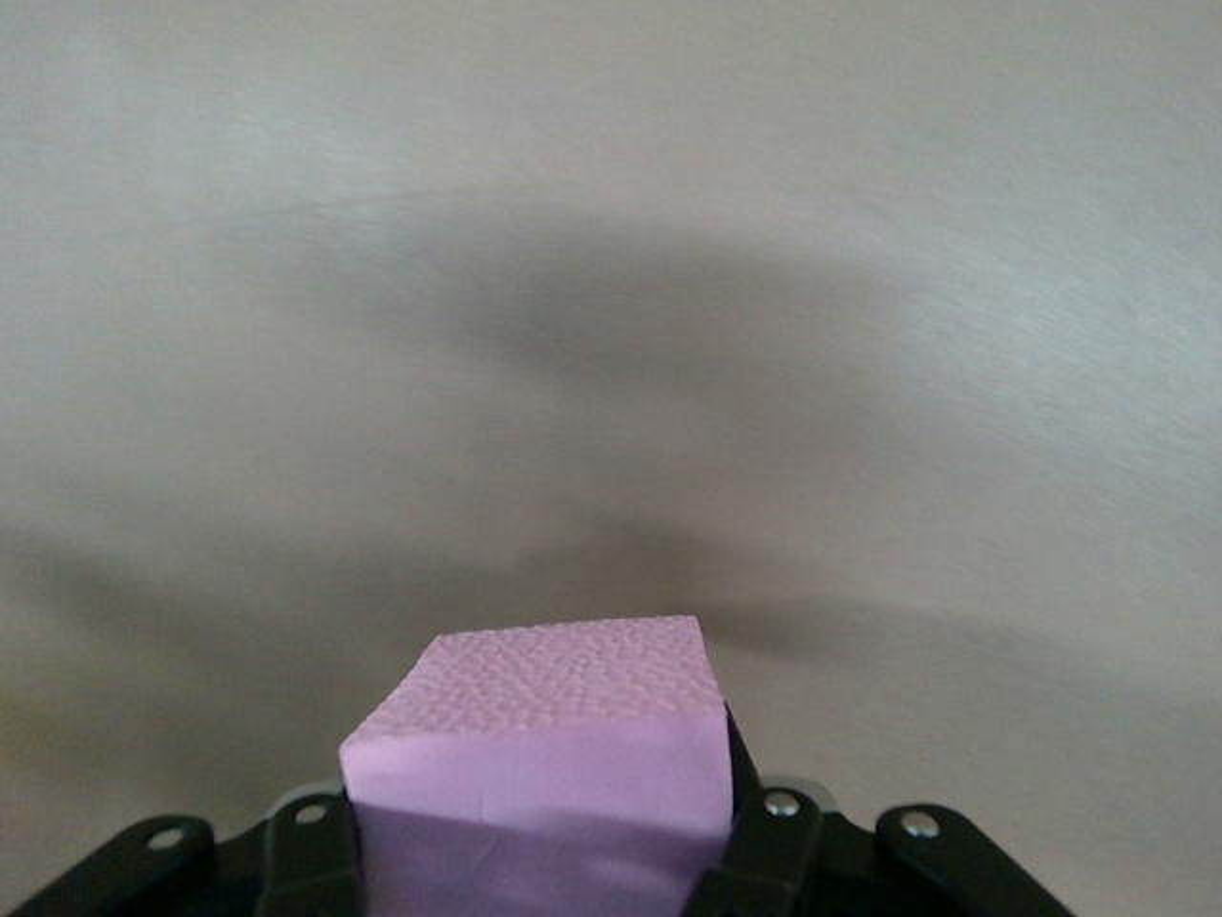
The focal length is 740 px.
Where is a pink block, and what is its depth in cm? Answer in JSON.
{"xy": [541, 774], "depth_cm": 11.1}
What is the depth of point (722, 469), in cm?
21.1
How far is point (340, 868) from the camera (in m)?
0.094
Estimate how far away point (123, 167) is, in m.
0.249
